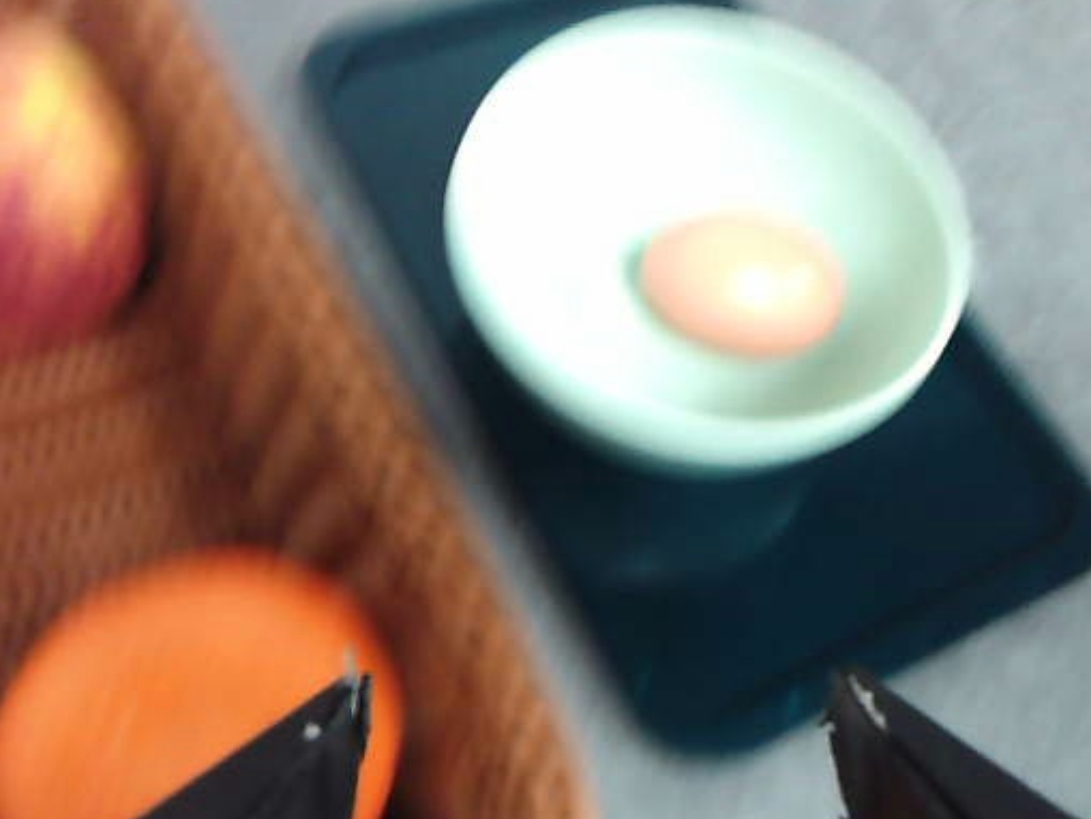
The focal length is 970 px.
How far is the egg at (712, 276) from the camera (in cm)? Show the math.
Real span ≈ 6.3 cm
Edge pixels: (642, 262), (842, 302)
Apparent span = √((842 - 642)² + (302 - 262)²) = 204 px
Distance from the camera = focal length · real span / apparent span = 970 · 6.3 / 204 = 30.0 cm
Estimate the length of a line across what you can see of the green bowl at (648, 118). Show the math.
Real span ≈ 13.7 cm
Edge pixels: (474, 117), (933, 362)
Apparent span = √((933 - 474)² + (362 - 117)²) = 520 px
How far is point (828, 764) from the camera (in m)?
0.265
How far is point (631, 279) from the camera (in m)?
0.310
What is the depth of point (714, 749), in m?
0.256
